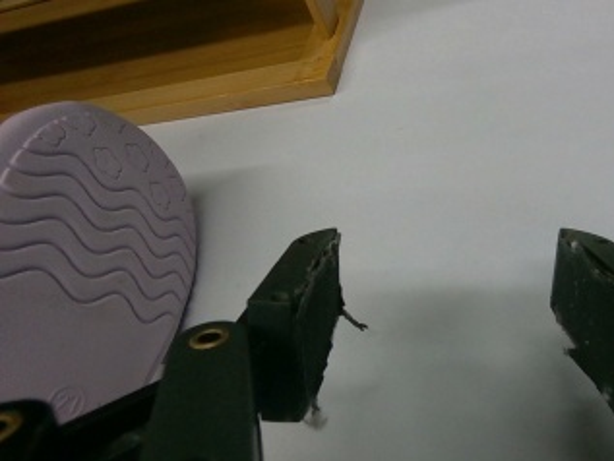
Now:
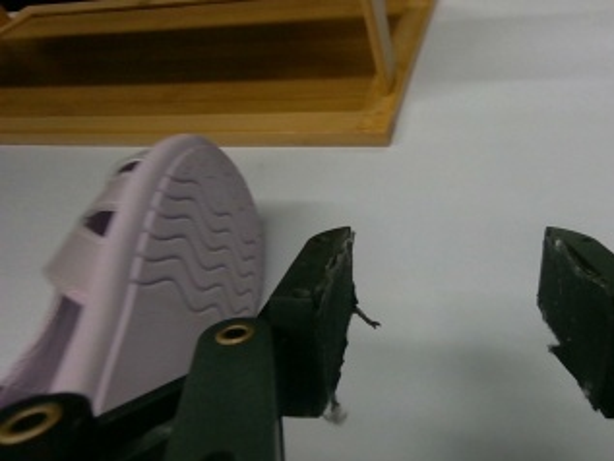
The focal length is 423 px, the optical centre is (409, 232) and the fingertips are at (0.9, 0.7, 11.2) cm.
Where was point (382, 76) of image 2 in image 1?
[320, 19]
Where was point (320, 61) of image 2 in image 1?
[258, 15]
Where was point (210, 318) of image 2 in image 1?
[108, 308]
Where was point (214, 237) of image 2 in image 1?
[107, 215]
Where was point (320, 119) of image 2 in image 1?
[256, 75]
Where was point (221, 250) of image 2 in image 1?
[121, 230]
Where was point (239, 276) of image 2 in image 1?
[154, 257]
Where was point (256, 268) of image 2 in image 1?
[184, 247]
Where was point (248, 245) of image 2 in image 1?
[168, 221]
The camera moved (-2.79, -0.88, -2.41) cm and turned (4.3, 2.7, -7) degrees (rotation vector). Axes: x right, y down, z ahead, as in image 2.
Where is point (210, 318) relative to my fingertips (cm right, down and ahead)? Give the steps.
In image 1: (108, 308)
Lens distortion: small
Corrected for the turn = (108, 308) rotated by (-4.3, -2.7, 7) degrees = (63, 304)
Shift in x = 63 − 210 = -147 px
Pixels from centre = 63 − 409 = -346 px
Depth = (focal length × move right − pixels from centre × move ahead) / shift = (423 × (-2.79) − (-346) × (-2.41)) / (-147) = (-1180.17 − 833.86) / (-147) = -2014.03 / (-147) = 13.7 cm
Right of the camera = (x − centre x) × depth / focal length = (210 − 409) × 13.7 / 423 = -6.4 cm
Down from the camera = (y − centre y) × depth / focal length = (318 − 232) × 13.7 / 423 = 2.8 cm
Offset = (right, down, depth) − fingertips = (-6.4, 2.8, 13.7) − (0.9, 0.7, 11.2) = (-7.3, 2.1, 2.5) cm
Between the fingers? no
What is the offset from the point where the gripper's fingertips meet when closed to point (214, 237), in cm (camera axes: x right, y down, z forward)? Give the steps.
In image 1: (107, 215)
Lens distortion: small
Corrected for the turn = (107, 215) rotated by (-4.3, -2.7, 7) degrees = (80, 208)
Shift in x = 80 − 214 = -134 px
Pixels from centre = 80 − 409 = -329 px
Depth = (focal length × move right − pixels from centre × move ahead) / shift = (423 × (-2.79) − (-329) × (-2.41)) / (-134) = (-1180.17 − 792.89) / (-134) = -1973.06 / (-134) = 14.7 cm
Right of the camera = (x − centre x) × depth / focal length = (214 − 409) × 14.7 / 423 = -6.8 cm
Down from the camera = (y − centre y) × depth / focal length = (237 − 232) × 14.7 / 423 = 0.2 cm
Offset = (right, down, depth) − fingertips = (-6.8, 0.2, 14.7) − (0.9, 0.7, 11.2) = (-7.7, -0.5, 3.5) cm
Between the fingers? no
